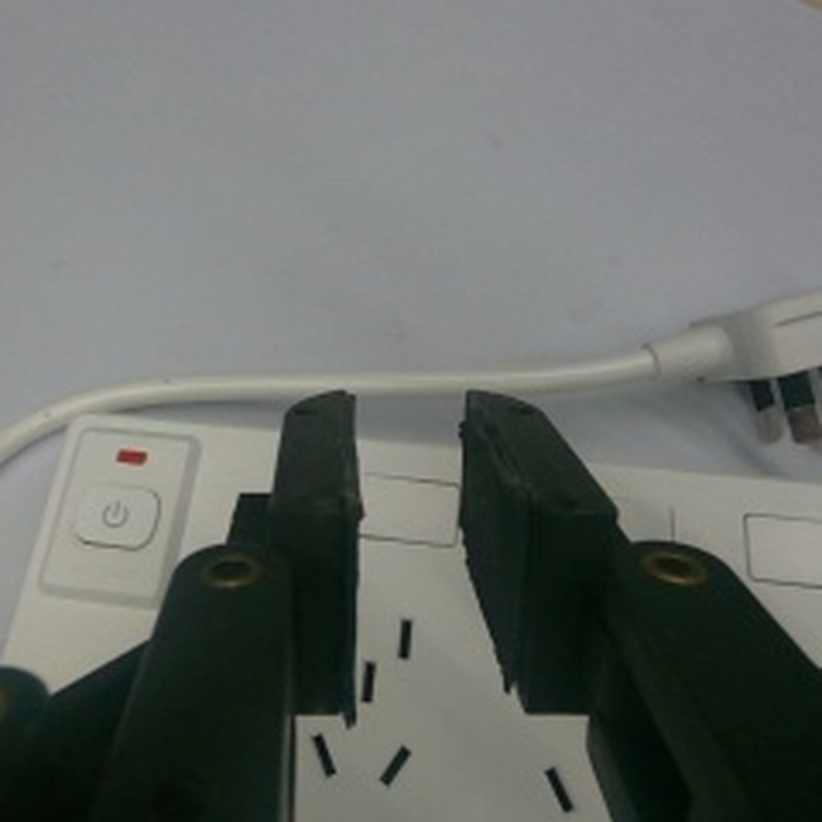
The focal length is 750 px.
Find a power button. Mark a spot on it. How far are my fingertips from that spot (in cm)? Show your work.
Where the fingertips would meet: at (399, 467), depth ≈ 11.2 cm
Power button: at (118, 512), depth ≈ 16.4 cm
Forward = object depth - fingertip depth = 16.4 - 11.2 = 5.2 cm
Right of the fingertips ≈ -5.8 cm
Down from the fingertips ≈ 1.4 cm
Distance = √(forward² + right² + down²) = √(5.2² + (-5.8)² + 1.4²) = 7.9 cm
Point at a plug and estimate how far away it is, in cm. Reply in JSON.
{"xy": [792, 337], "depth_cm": 15.8}
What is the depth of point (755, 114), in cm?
22.6
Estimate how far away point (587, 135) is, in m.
0.229
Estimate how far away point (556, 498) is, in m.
0.077
